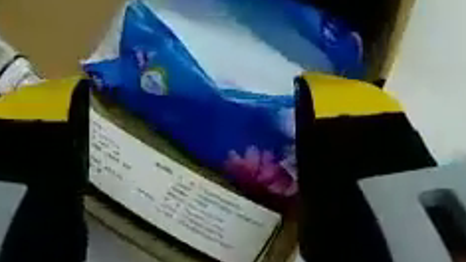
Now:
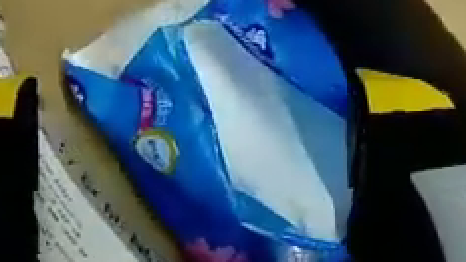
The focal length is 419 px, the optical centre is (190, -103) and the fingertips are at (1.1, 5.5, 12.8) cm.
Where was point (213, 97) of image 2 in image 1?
[179, 32]
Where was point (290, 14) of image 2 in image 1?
out of view
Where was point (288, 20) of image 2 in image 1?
out of view
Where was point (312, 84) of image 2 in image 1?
out of view
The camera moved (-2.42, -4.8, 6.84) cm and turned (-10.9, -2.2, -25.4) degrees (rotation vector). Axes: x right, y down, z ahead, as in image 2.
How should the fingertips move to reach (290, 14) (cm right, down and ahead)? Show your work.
In image 1: out of view, so can't triangulate
Estimated depth ≈ 16.2 cm
Right of the camera ≈ 4.1 cm
Down from the camera ≈ 4.8 cm
Offset = (right, down, depth) − fingertips = (4.1, 4.8, 16.2) − (1.1, 5.5, 12.8) = (3.0, -0.7, 3.4) cm
Between the fingers? no
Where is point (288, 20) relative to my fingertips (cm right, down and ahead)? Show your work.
In image 1: out of view, so can't triangulate
Estimated depth ≈ 15.8 cm
Right of the camera ≈ 3.9 cm
Down from the camera ≈ 4.9 cm
Offset = (right, down, depth) − fingertips = (3.9, 4.9, 15.8) − (1.1, 5.5, 12.8) = (2.8, -0.6, 3.0) cm
Between the fingers? no
